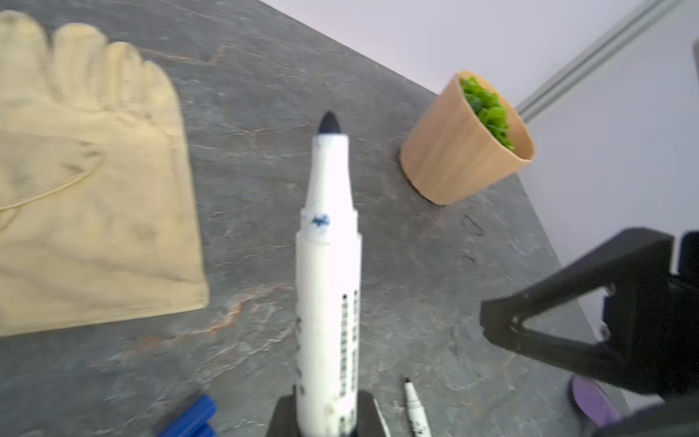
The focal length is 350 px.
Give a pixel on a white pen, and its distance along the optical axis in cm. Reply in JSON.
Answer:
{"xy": [328, 258], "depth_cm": 6.6}

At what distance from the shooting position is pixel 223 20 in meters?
0.425

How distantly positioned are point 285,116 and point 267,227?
5.83 inches

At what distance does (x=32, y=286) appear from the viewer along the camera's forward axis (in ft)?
0.614

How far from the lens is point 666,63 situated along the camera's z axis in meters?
0.660

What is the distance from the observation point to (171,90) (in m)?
0.313

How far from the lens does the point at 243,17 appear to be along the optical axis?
1.484 feet

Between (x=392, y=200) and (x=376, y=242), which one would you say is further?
(x=392, y=200)

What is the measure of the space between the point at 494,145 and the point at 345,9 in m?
0.318

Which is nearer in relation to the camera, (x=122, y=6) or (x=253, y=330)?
(x=253, y=330)

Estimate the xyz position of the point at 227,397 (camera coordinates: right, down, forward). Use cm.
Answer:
(-8.4, 11.4, 23.1)

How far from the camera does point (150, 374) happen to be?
210 millimetres

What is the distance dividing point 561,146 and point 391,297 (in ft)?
1.955

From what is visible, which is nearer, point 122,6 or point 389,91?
point 122,6

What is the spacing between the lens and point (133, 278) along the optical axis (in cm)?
22.4

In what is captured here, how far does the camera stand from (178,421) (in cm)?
19.9

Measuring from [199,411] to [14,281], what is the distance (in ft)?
0.421

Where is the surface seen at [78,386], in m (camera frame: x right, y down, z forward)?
(-0.155, 0.090, 0.186)
